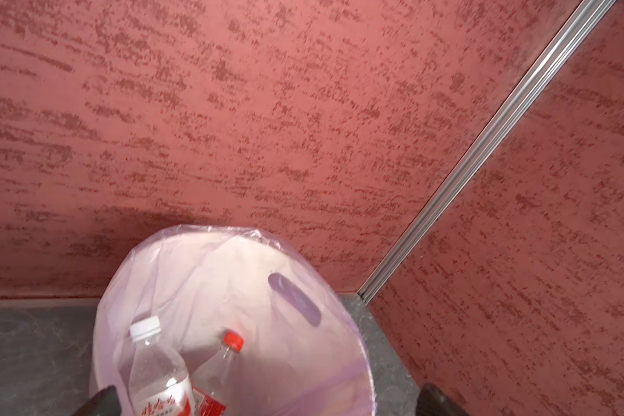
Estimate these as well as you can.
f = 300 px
[request] Based on the image, should the gripper go left or right to approach the red-and-white label at pixel 169,414?
[reply] Left
[request] Horizontally in the image, which side of the gripper is the red-capped bottle at pixel 220,372 on?
[reply] Left
